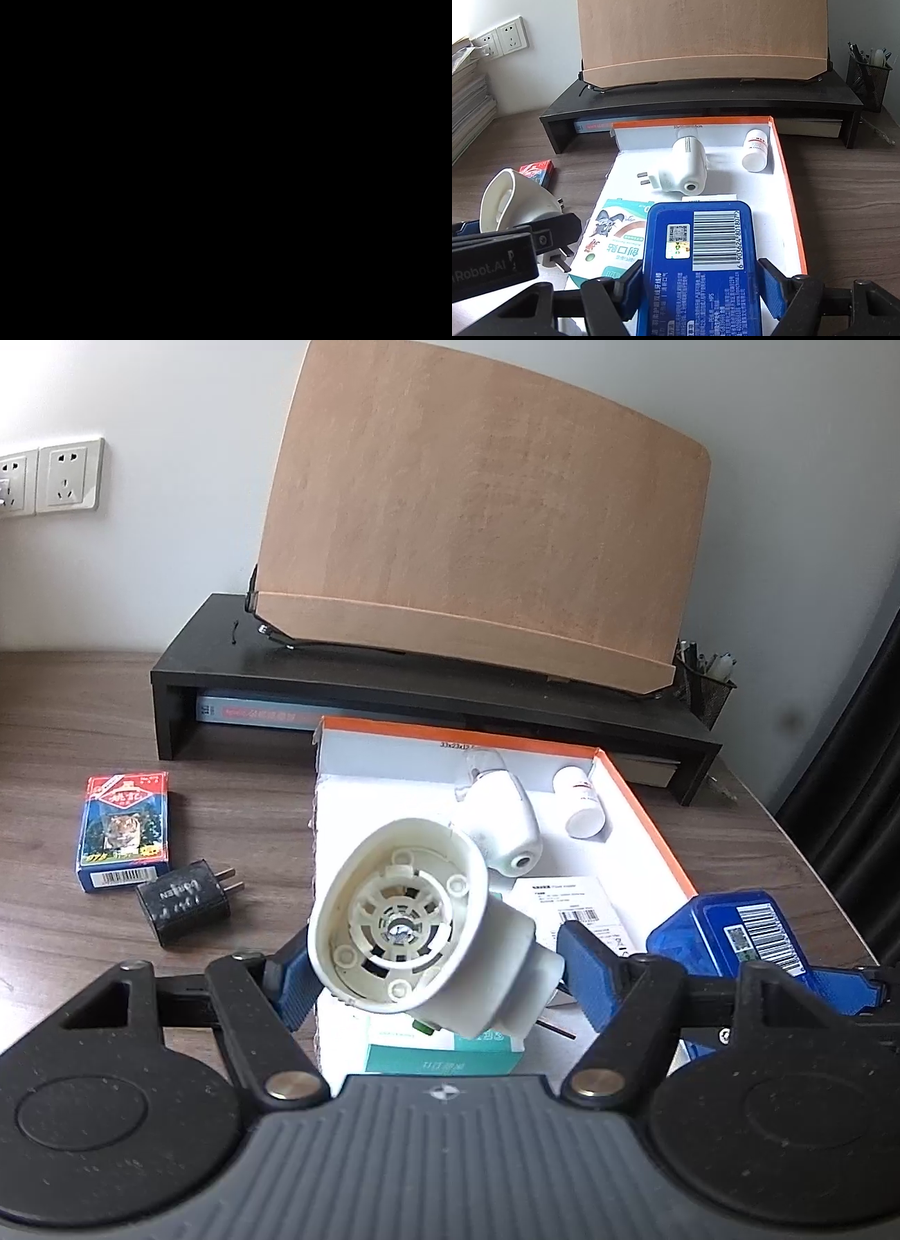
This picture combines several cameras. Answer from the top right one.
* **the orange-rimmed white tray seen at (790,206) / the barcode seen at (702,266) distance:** 16 centimeters
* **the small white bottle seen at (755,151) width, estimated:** 3 centimeters
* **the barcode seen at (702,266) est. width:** 2 centimeters
